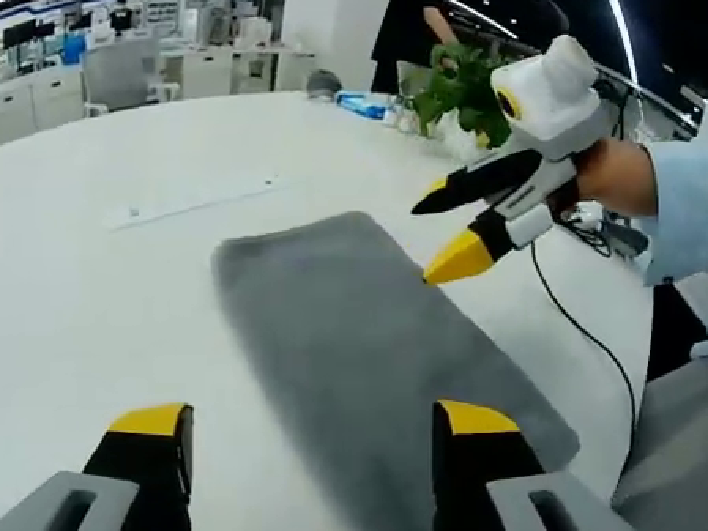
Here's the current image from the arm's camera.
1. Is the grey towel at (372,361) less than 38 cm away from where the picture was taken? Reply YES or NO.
YES
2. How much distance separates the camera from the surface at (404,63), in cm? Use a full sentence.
The camera is separated from the surface at (404,63) by 141.8 cm.
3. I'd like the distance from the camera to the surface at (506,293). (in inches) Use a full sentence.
The surface at (506,293) lies at roughly 15.2 in from the camera.
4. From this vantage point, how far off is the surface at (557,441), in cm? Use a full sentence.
The camera is separated from the surface at (557,441) by 21.9 cm.
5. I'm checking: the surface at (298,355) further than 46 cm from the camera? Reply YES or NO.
NO
